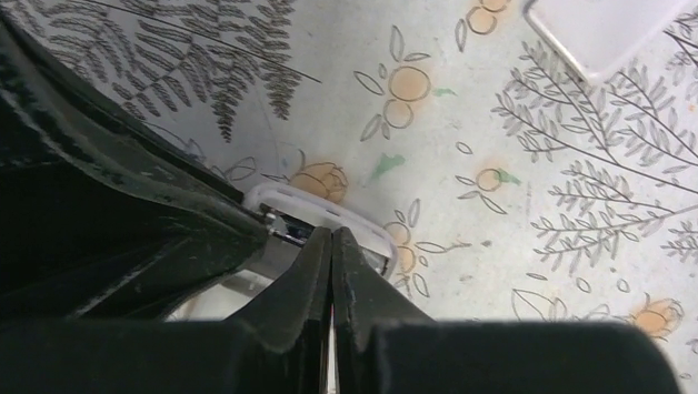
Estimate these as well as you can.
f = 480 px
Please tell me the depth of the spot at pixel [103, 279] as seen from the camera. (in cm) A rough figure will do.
10

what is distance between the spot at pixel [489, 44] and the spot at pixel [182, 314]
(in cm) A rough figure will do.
14

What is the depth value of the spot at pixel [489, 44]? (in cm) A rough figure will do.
15

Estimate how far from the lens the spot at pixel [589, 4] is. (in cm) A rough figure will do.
14

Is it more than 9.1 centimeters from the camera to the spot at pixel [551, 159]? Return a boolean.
True

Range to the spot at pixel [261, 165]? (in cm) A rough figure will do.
15

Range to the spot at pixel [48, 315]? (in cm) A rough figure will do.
9

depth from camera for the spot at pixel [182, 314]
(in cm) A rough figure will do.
17

